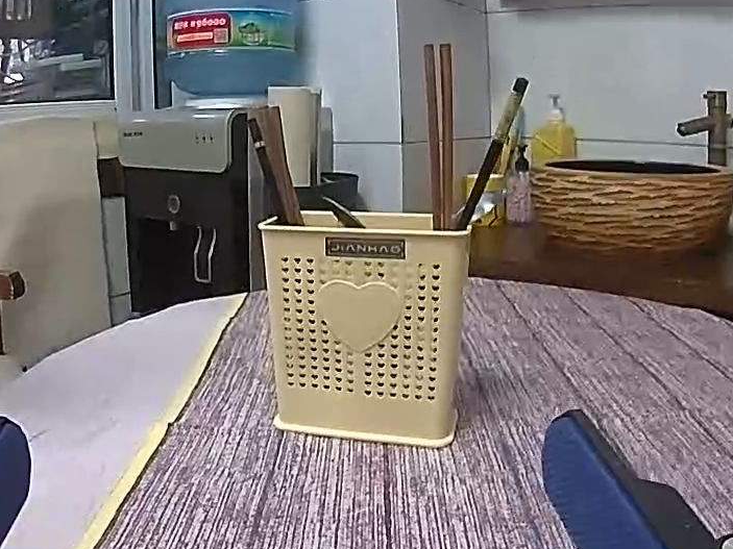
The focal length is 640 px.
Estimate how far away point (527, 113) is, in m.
1.356
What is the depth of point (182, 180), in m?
1.124
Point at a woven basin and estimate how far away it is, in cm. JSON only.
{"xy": [592, 204], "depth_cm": 90.1}
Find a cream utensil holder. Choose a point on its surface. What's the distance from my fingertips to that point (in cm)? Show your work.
Where the fingertips would meet: pixel (289, 413), depth ≈ 12.9 cm
Cream utensil holder: pixel (366, 307), depth ≈ 41.6 cm
Forward = object depth − fingertip depth = 41.6 − 12.9 = 28.7 cm
Right of the fingertips ≈ 5.2 cm
Down from the fingertips ≈ 1.0 cm
Straight-line distance = √(forward² + right² + down²) = √(28.7² + 5.2² + 1.0²) = 29.2 cm
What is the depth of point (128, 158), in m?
1.209
